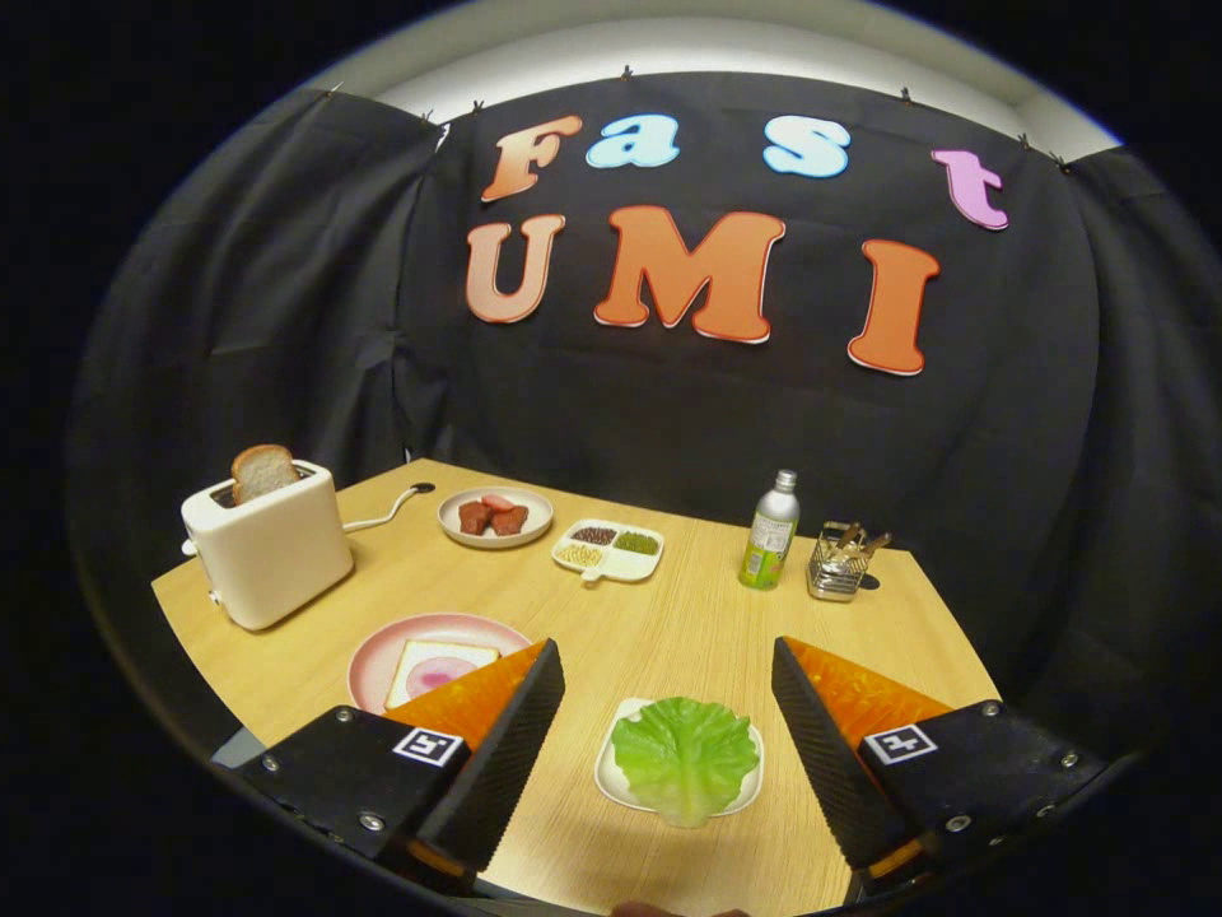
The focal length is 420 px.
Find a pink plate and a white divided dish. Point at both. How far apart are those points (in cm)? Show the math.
Pink plate: at (382, 656), depth ≈ 31.4 cm
White divided dish: at (609, 552), depth ≈ 63.4 cm
Difference across the image ≈ 21.6 cm
Depth difference = 63.4 − 31.4 = 32.0 cm
Total distance = √(difference across the image² + depth difference²) = √(21.6² + 32.0²) = 38.6 cm
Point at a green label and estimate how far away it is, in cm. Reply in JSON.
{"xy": [769, 533], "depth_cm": 56.5}
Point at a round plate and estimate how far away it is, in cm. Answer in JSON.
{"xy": [495, 517], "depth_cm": 68.7}
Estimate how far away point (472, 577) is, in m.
0.531
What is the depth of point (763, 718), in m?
0.346
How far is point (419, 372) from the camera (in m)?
1.071
